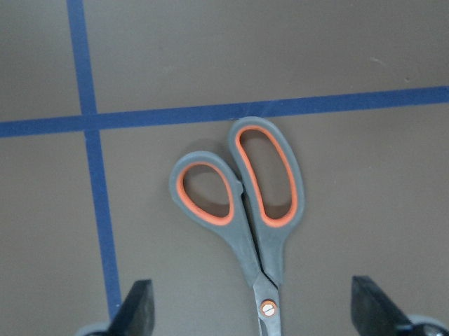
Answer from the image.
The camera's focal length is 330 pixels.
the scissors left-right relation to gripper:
right
